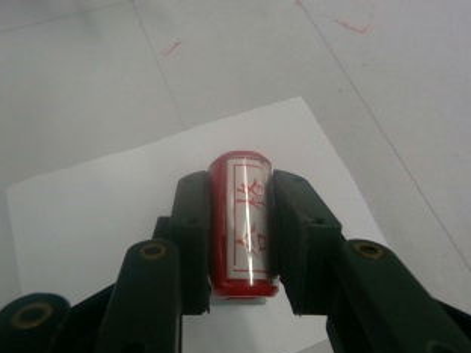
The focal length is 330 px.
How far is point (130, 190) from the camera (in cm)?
14.3
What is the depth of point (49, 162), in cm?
14.7
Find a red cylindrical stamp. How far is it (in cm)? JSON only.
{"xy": [240, 169], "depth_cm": 9.8}
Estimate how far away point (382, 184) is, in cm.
15.1
